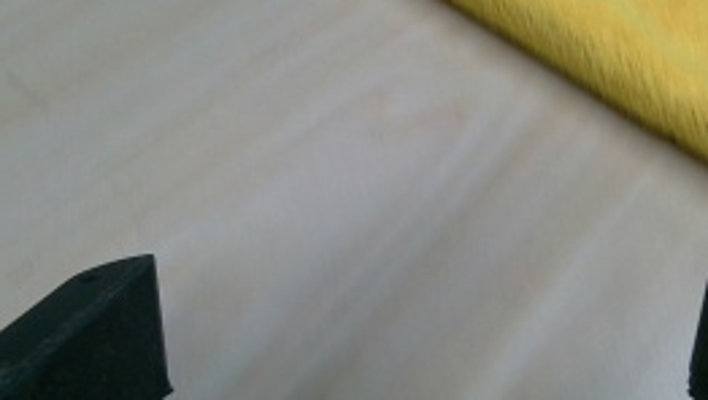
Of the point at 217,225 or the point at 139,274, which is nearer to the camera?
the point at 139,274

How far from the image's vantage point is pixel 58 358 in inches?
2.56

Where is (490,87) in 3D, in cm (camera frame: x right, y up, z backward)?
(4.0, 3.3, -17.3)

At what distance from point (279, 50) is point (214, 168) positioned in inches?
1.84

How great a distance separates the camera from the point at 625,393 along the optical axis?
0.123m

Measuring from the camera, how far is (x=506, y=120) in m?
0.166

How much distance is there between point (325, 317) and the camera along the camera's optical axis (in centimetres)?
13.2

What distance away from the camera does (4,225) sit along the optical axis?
14.5 centimetres

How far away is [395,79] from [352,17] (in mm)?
29

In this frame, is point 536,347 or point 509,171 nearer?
point 536,347

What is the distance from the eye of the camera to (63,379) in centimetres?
6.6

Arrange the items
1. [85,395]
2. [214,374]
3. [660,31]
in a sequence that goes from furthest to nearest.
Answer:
[660,31] → [214,374] → [85,395]

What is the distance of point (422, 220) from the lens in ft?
0.483

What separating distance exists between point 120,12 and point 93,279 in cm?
13.2

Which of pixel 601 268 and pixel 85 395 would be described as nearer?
pixel 85 395

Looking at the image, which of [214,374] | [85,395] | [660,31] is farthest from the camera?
[660,31]

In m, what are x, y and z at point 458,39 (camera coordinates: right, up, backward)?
(0.032, 0.049, -0.184)

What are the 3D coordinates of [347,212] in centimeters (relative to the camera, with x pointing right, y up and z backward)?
(-0.2, -0.3, -14.8)

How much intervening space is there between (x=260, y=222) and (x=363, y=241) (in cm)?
2.6

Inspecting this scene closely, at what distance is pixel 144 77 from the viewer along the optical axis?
173 millimetres

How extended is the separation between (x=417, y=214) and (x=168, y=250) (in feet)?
0.201

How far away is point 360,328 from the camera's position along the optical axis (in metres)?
0.131

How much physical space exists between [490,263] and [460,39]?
7.8 centimetres
